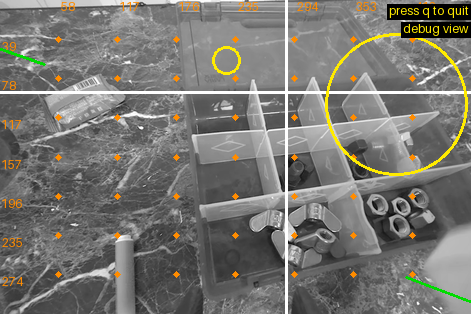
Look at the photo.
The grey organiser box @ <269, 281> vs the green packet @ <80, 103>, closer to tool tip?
grey organiser box
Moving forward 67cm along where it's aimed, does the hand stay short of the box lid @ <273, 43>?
no
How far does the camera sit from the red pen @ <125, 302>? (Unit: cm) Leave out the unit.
18.3
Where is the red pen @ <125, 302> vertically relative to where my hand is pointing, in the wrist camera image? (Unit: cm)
8.3 down
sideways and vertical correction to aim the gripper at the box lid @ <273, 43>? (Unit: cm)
4.8 to the right; 12.1 up
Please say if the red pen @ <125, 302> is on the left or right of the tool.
left
